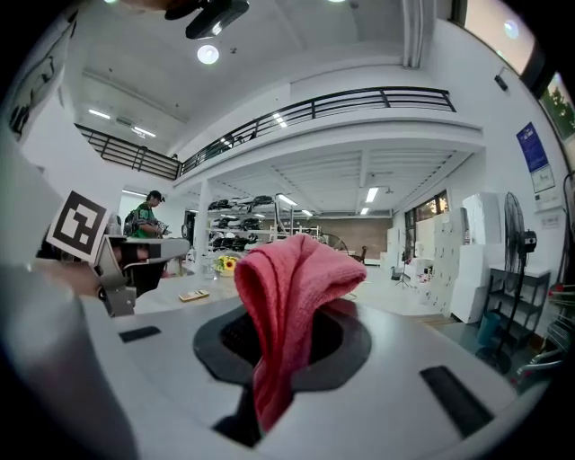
Q1. What's the distance to the cloth at pixel 287,296 from the camera position? Use metres. Return JSON.
A1. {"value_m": 0.08}

Q2. Guess how far the calculator at pixel 193,295 is from the lens. Use metres. Return JSON.
A2. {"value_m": 0.59}

Q3. Need depth of the point at 216,163 from the camera. Use metres. Return JSON.
A3. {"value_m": 2.79}

Q4. What's the extra depth of the point at 235,143 beyond the point at 349,279? Use metres. Return JSON.
A4. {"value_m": 2.93}

Q5. Could you check which is nearer to the camera, the point at 332,167 or the point at 388,246? Return JSON.
A5. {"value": "point at 332,167"}

Q6. Is it the point at 285,101 or the point at 227,194 that's farther from the camera? Return JSON.
A6. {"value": "point at 227,194"}

